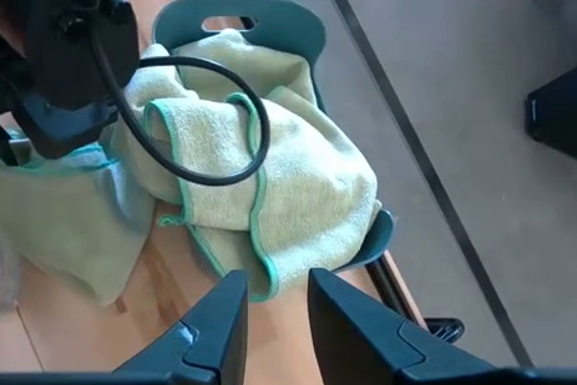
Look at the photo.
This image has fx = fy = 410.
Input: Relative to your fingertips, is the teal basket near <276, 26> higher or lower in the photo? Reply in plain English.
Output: The teal basket near <276, 26> is higher in the photo.
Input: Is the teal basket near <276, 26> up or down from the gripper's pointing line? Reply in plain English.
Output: You'd move up.
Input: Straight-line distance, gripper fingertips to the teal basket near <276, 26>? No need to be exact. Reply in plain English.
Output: About 0.39m straight-line.
